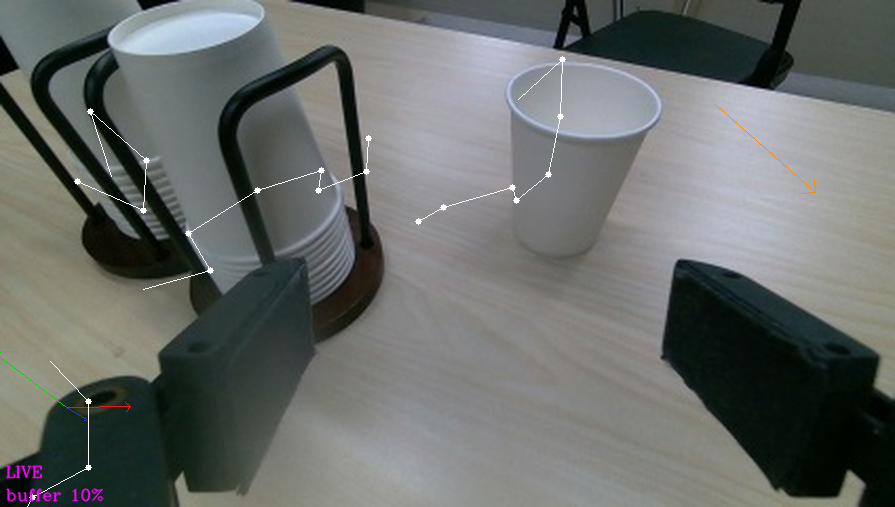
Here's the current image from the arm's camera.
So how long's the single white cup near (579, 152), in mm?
about 102 mm
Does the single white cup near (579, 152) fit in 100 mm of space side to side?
yes
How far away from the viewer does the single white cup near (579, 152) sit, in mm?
about 209 mm
